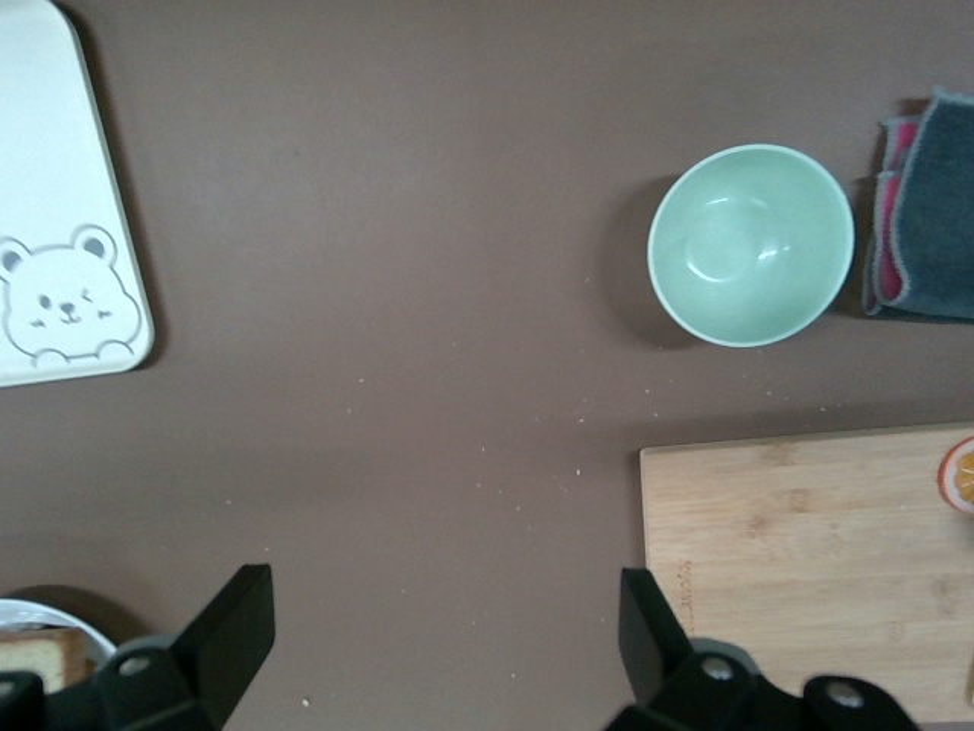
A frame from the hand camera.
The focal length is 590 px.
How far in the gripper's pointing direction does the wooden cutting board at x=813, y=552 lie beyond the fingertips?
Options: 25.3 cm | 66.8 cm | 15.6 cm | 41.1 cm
25.3 cm
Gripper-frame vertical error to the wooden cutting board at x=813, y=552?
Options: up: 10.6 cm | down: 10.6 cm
down: 10.6 cm
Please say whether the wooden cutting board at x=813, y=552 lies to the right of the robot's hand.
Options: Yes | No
Yes
